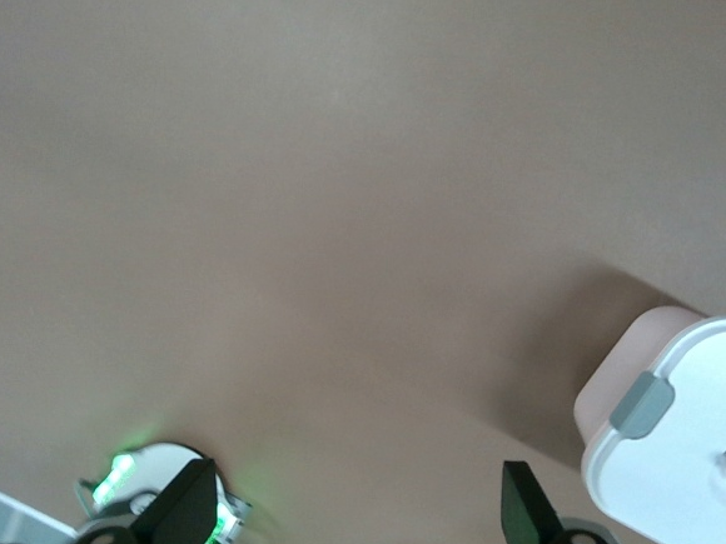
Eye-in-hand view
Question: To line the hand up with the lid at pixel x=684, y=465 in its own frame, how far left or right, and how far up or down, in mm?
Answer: right by 303, down by 127

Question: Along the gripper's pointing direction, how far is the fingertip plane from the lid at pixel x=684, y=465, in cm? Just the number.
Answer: 30.4

